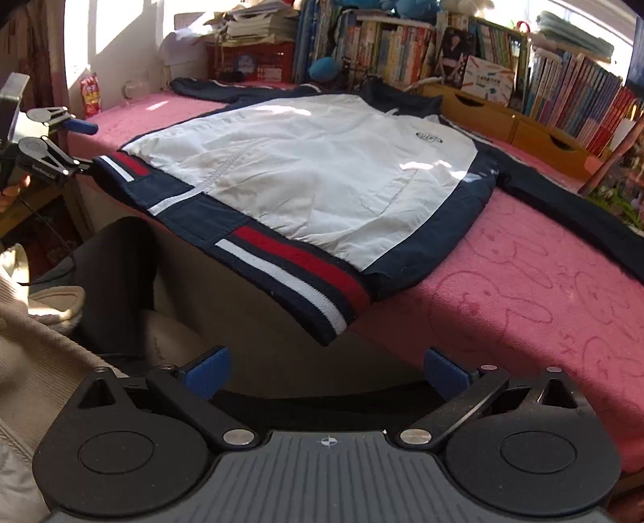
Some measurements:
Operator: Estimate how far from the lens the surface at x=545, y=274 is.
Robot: 23.5 centimetres
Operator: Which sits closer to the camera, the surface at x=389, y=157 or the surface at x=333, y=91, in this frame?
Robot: the surface at x=389, y=157
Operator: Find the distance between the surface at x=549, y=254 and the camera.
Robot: 26.2 centimetres
